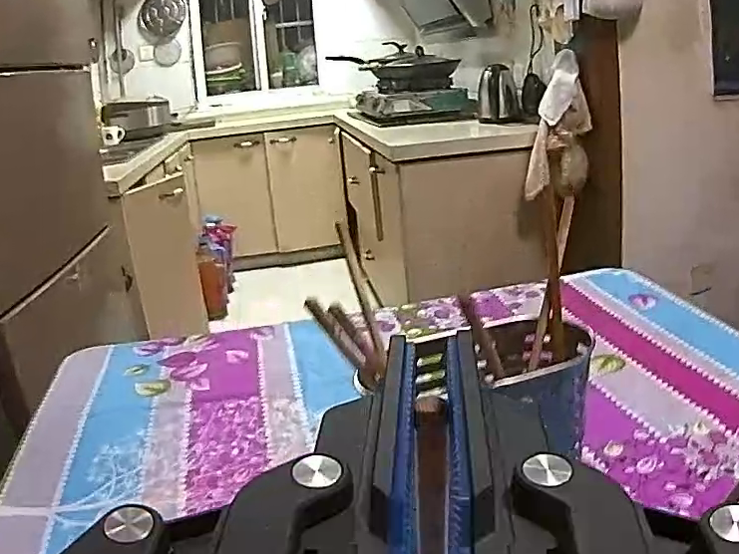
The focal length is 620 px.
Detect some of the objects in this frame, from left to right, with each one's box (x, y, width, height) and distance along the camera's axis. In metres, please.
1. white bowl: [203, 42, 38, 27], 3.472 m
2. black wok: [325, 41, 135, 51], 2.353 m
3. electric kettle: [478, 63, 44, 60], 2.130 m

